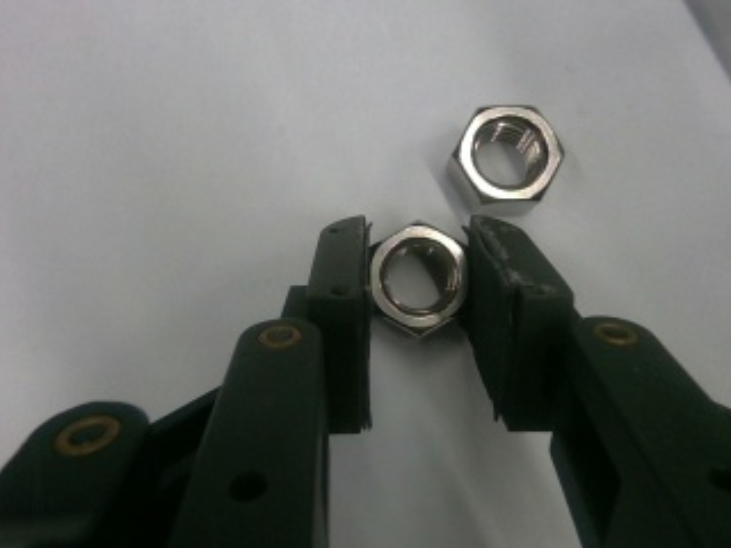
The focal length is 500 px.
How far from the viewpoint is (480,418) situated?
4.19 inches

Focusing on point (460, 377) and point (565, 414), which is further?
point (460, 377)

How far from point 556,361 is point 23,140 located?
4.91 inches

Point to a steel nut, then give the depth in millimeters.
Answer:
(419,277), 101 millimeters

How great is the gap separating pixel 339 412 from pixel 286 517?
0.113 feet

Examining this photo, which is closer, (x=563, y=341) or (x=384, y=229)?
(x=563, y=341)

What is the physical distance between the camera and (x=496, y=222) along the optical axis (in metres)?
0.105

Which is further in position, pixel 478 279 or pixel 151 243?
pixel 151 243

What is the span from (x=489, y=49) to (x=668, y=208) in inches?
2.15

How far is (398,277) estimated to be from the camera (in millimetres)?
102

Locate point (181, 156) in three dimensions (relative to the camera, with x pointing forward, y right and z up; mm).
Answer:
(115, -42, 27)

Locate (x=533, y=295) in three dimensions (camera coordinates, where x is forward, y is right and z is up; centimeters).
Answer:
(7.3, 2.5, -0.3)

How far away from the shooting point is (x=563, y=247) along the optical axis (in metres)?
0.109

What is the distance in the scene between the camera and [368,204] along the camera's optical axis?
0.112m

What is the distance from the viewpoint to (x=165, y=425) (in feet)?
0.219

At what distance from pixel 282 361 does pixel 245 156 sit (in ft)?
0.204

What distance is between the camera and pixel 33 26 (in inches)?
4.72

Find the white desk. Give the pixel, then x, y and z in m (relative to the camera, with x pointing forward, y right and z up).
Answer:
(106, 147), at (0.116, -0.060, 0.029)

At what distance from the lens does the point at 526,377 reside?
7.8cm
